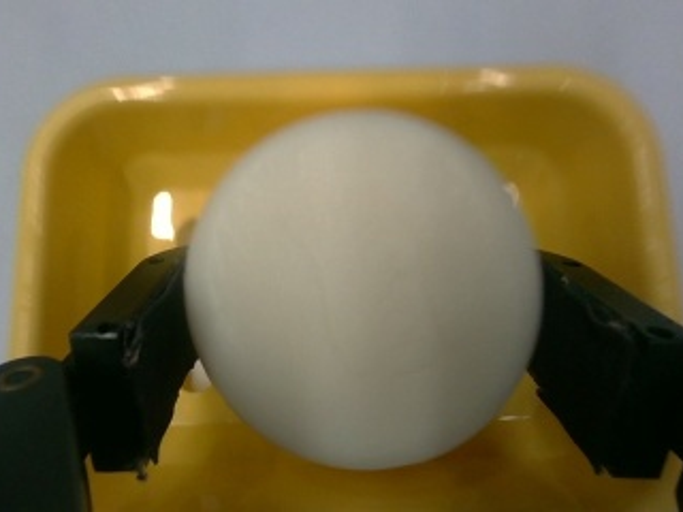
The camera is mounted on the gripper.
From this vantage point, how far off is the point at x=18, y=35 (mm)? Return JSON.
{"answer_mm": 135}
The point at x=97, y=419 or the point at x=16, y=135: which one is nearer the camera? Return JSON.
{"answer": "point at x=97, y=419"}
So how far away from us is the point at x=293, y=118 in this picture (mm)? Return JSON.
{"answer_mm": 103}
